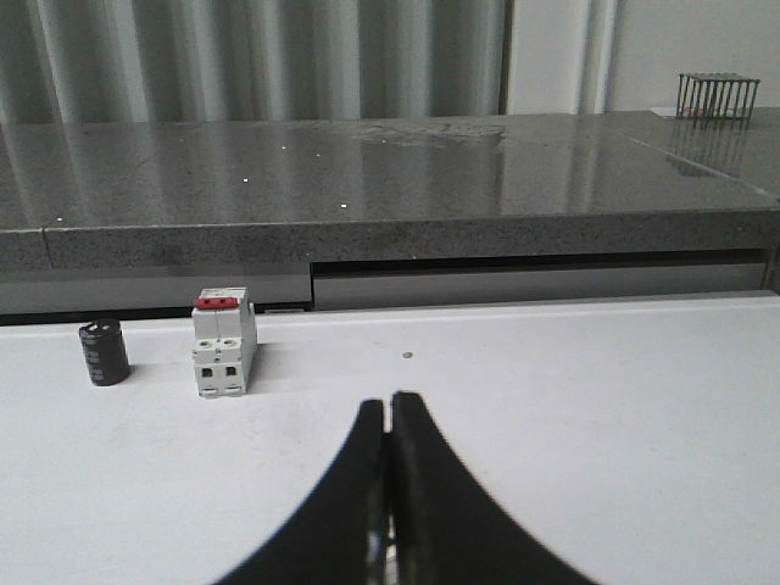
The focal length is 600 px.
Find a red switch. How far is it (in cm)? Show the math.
Position in the image: (222, 345)
Edge pixels: (224, 288), (224, 395)
Size in pixels = 395 - 288 = 107 px
Real size ≈ 8.3 cm
Distance from the camera = focal length · real size / size in pixels = 600 · 8.3 / 107 = 46.5 cm
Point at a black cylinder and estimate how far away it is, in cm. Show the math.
Position in the image: (104, 351)
Edge pixels: (97, 321), (113, 383)
Size in pixels = √((113 - 97)² + (383 - 321)²) = 64 px
Real size ≈ 5.1 cm
Distance from the camera = focal length · real size / size in pixels = 600 · 5.1 / 64 = 47.8 cm
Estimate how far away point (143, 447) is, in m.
0.413
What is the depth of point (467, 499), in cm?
7.8
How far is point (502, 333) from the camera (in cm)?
55.4
